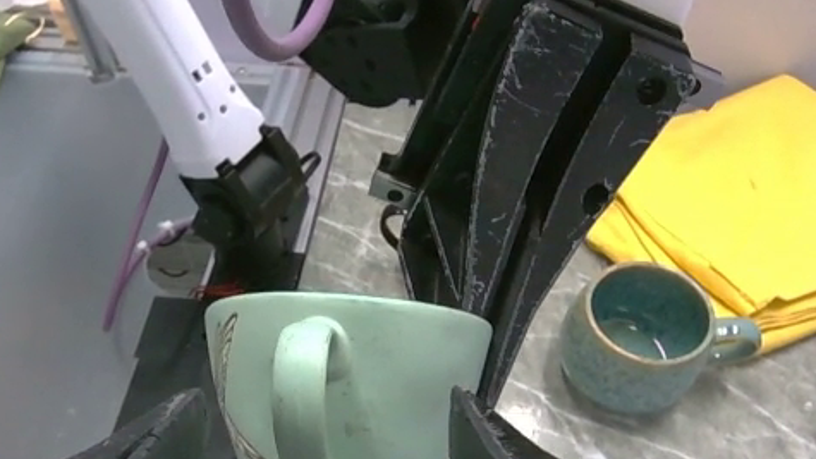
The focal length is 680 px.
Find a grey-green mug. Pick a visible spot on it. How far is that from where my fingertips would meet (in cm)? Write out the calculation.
Where the fingertips would meet: pixel (324, 407), depth ≈ 14.9 cm
Grey-green mug: pixel (641, 334), depth ≈ 56.1 cm
Ahead = object depth − fingertip depth = 56.1 − 14.9 = 41.2 cm
Right of the fingertips ≈ 25.0 cm
Down from the fingertips ≈ -0.9 cm
Straight-line distance = √(ahead² + right² + down²) = √(41.2² + 25.0² + (-0.9)²) = 48.2 cm
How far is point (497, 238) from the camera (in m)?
0.202
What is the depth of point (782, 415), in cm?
53.2
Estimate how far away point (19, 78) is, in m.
0.817
